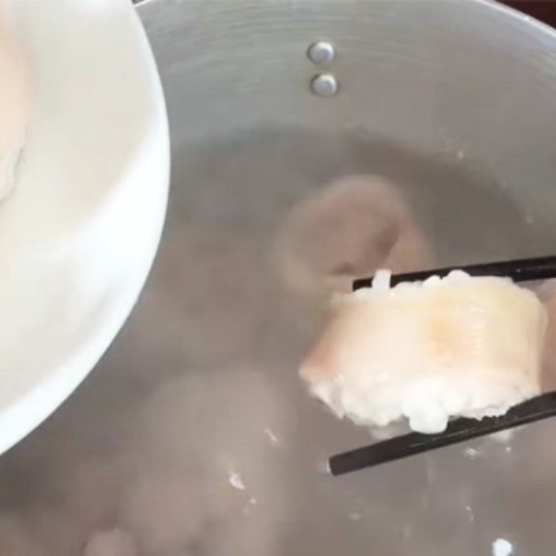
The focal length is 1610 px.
length (the raw pork piece at column 430, row 350) (centimeters) = 7.0
the raw pork piece at column 430, row 350 camera depth (centimeters) = 45.5
width of the raw pork piece at column 430, row 350 in scene (centimeters) = 4.2
